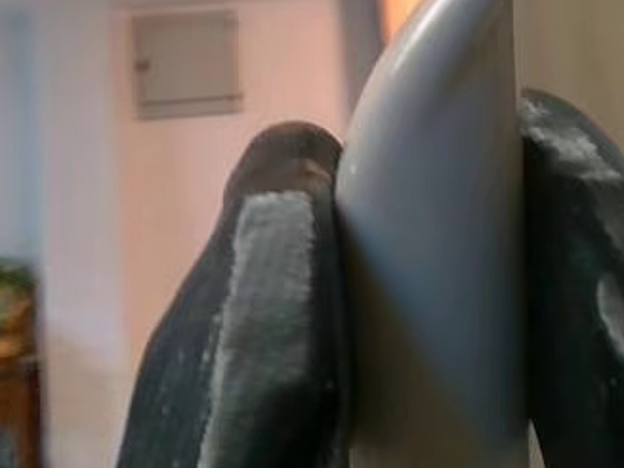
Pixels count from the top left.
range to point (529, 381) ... 0.077 m
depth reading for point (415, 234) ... 0.071 m
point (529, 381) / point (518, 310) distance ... 0.007 m
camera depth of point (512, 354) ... 0.076 m
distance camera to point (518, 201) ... 0.074 m
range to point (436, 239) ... 0.071 m
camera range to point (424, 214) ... 0.071 m
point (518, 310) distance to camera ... 0.075 m
